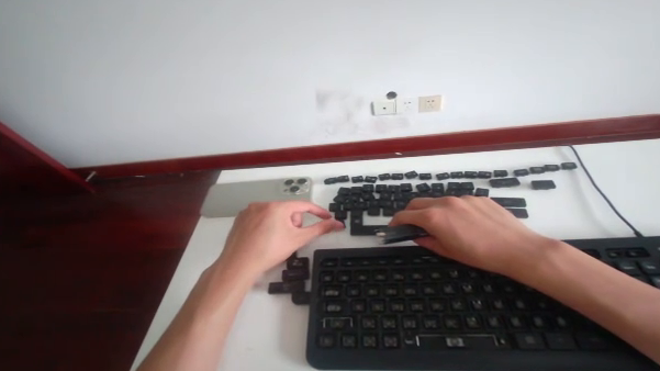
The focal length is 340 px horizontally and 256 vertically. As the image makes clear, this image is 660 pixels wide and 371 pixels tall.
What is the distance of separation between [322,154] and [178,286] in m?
1.260

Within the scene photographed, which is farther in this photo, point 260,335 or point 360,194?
point 360,194

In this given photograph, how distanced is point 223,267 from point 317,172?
0.769 ft

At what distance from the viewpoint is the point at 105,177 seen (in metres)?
1.914

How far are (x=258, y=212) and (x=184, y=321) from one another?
0.146 metres

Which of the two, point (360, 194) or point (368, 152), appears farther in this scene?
point (368, 152)

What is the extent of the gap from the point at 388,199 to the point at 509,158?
0.645 feet

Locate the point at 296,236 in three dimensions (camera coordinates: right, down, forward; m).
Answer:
(-0.037, 0.075, 0.382)

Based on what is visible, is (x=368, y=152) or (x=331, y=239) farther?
(x=368, y=152)

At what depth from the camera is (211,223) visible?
49.4 centimetres

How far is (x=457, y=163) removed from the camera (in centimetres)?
48.6

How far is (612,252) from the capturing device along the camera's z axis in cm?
34.2

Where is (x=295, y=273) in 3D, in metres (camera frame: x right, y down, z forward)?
(-0.039, 0.132, 0.396)

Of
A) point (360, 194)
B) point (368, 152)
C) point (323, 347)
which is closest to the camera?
point (323, 347)

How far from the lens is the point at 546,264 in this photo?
0.911 ft

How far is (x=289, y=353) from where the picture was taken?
33.4cm

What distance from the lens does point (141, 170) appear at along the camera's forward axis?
1897mm

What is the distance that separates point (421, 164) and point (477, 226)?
8.16 inches

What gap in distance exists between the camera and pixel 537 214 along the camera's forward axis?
1.310 feet

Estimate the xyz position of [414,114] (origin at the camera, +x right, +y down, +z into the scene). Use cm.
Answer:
(33.8, -37.6, 132.7)

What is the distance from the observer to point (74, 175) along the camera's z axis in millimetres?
1794

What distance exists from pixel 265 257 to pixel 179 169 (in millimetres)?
1725

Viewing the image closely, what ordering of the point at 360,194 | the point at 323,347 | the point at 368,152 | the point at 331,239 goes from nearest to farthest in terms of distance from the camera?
the point at 323,347, the point at 331,239, the point at 360,194, the point at 368,152
